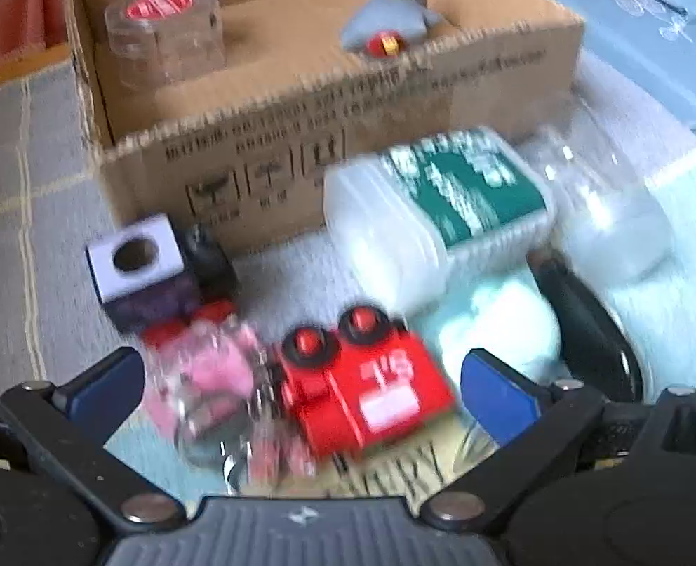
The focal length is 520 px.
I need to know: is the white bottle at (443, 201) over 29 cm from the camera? No
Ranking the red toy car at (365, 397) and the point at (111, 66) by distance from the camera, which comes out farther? The point at (111, 66)
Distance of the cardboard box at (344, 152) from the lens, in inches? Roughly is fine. 8 in
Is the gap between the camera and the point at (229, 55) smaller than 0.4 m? Yes
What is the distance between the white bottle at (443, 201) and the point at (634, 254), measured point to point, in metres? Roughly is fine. 0.09 m
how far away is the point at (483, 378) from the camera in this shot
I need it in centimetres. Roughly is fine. 13 cm
